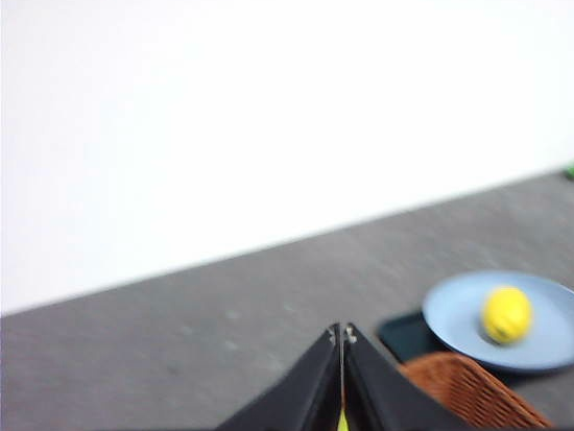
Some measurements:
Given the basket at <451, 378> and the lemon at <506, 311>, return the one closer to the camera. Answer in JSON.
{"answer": "basket"}
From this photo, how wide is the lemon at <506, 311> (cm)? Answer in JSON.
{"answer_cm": 5.5}
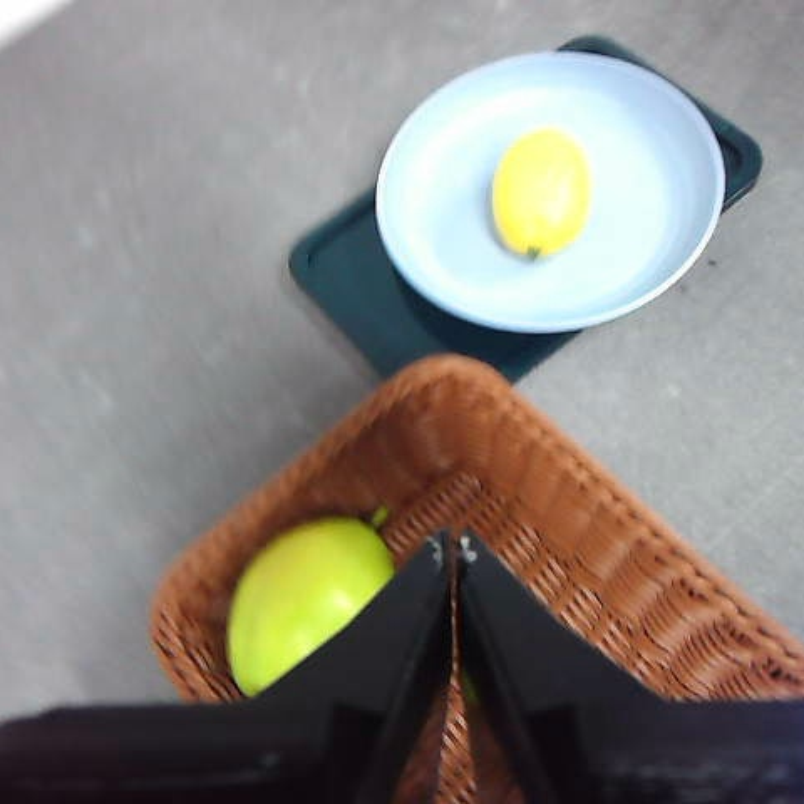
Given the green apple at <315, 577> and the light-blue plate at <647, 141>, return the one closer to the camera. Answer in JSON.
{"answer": "green apple"}
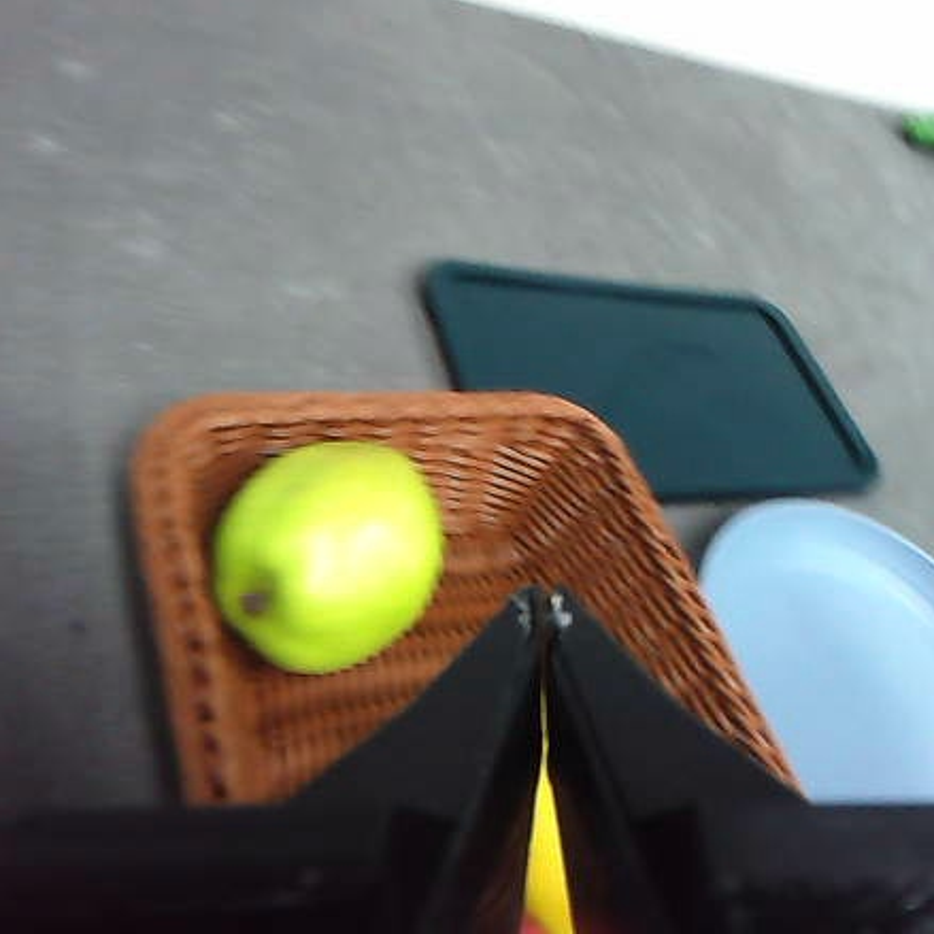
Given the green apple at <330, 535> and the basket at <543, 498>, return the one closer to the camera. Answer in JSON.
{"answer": "green apple"}
